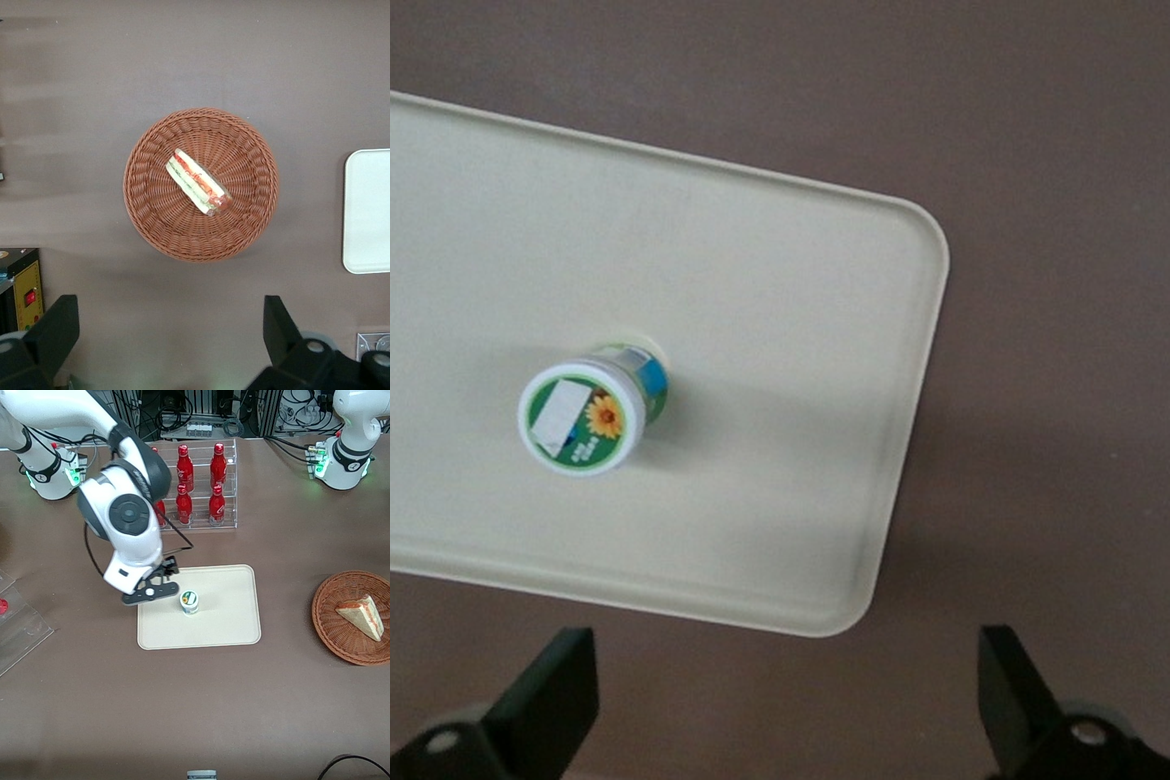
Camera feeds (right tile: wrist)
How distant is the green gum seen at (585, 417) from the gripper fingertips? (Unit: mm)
approximately 180 millimeters
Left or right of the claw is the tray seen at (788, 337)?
left
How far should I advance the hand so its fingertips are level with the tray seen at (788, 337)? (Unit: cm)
approximately 23.1 centimeters
